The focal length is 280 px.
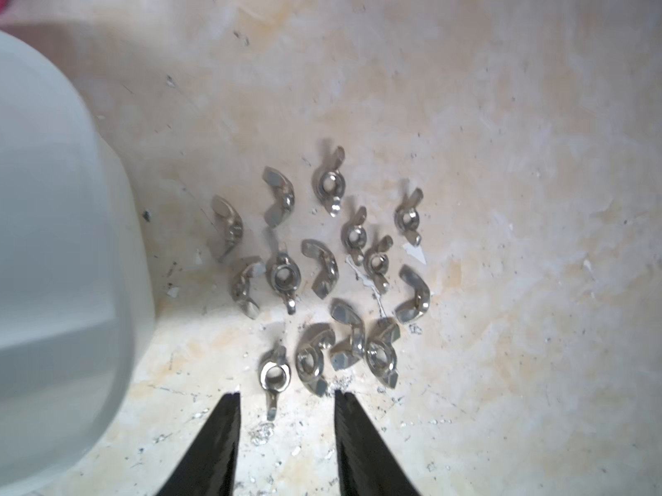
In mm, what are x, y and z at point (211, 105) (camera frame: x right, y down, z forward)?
(-76, -84, 166)

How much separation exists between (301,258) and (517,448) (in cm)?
20.0

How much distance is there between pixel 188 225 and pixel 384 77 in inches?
6.33

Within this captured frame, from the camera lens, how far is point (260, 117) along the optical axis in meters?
0.174

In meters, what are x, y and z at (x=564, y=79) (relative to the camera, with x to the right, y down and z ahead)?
(0.175, -0.121, 0.238)

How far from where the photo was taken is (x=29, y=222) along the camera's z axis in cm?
13.4

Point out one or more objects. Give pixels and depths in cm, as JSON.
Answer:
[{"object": "bare counter", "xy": [509, 300], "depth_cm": 21.8}, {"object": "storage box", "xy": [15, 214], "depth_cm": 13.2}]

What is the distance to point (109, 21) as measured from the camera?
0.497ft

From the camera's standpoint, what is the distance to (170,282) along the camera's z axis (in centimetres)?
15.6

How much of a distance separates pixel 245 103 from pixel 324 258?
106 millimetres

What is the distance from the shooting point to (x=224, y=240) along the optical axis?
165 mm

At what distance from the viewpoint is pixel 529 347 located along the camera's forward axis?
0.724ft

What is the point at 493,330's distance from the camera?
21.3 centimetres

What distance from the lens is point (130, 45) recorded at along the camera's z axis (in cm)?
15.4

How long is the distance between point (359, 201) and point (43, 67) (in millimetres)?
163

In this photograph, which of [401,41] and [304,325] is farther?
[401,41]

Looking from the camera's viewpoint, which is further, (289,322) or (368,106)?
(368,106)

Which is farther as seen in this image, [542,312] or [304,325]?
[542,312]
